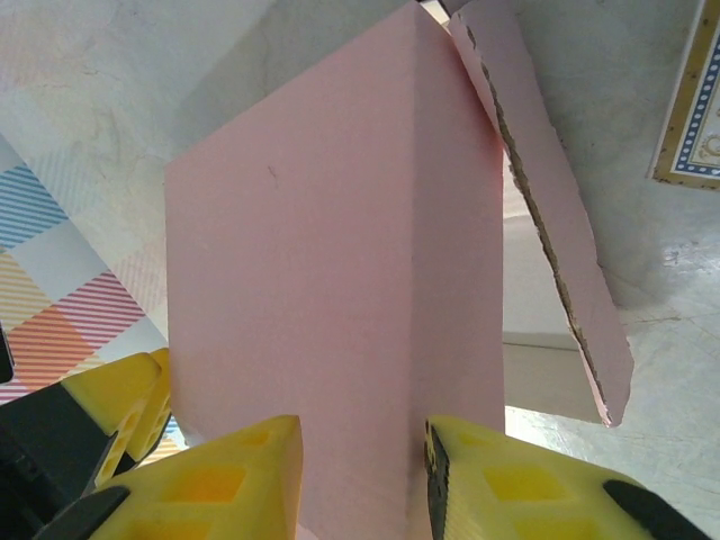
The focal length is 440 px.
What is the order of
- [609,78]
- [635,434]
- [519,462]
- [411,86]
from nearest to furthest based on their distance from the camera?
[519,462], [411,86], [609,78], [635,434]

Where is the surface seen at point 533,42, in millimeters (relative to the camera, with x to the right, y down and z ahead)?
(51, -65, 124)

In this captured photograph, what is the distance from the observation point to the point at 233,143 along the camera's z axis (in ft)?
0.55

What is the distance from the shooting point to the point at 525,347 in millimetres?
198

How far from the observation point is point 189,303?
0.21 metres

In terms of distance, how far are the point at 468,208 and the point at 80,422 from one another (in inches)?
7.73

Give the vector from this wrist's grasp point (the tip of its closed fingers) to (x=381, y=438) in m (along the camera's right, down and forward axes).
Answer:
(0.005, 0.003, 0.008)

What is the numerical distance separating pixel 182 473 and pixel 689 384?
17.2 cm

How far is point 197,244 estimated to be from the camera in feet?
0.67

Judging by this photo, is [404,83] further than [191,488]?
Yes

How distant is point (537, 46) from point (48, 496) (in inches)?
10.43

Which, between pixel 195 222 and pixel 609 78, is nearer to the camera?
pixel 609 78

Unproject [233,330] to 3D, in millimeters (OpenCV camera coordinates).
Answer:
(-47, 23, 171)

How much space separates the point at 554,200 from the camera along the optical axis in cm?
12.8

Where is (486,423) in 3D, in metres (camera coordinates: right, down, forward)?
(0.035, 0.040, 0.117)

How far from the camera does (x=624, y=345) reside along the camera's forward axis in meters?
0.16

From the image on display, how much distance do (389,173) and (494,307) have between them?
4.8 cm

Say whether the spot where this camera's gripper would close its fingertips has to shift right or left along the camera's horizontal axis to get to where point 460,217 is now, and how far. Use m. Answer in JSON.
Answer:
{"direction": "right", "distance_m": 0.024}

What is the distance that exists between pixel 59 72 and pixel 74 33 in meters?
0.07

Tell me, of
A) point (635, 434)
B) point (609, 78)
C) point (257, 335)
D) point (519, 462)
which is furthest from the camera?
point (635, 434)

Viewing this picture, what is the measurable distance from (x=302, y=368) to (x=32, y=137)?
0.50 metres

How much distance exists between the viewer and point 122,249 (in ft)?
1.64

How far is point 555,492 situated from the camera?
6.5 centimetres

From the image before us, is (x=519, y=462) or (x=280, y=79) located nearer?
(x=519, y=462)

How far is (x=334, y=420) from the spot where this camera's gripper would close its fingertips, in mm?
23

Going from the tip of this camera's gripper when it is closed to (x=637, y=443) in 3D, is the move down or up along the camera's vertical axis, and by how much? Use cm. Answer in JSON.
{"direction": "down", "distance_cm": 4.0}

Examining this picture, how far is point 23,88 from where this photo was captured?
39.4 cm
